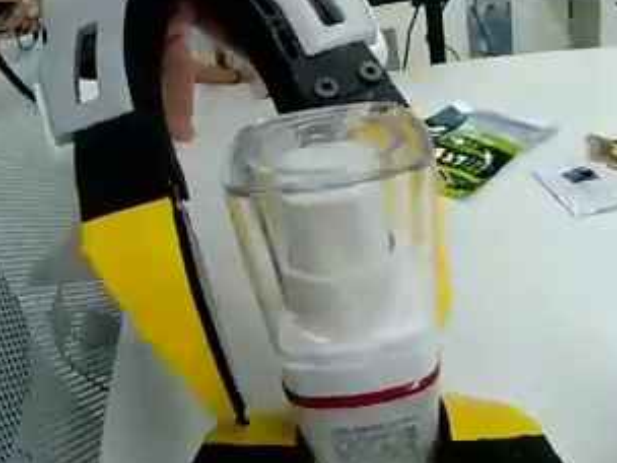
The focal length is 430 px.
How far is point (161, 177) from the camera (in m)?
0.076
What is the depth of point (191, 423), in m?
0.151
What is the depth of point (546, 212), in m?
0.255
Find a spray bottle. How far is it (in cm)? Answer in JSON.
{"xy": [331, 187], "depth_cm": 5.9}
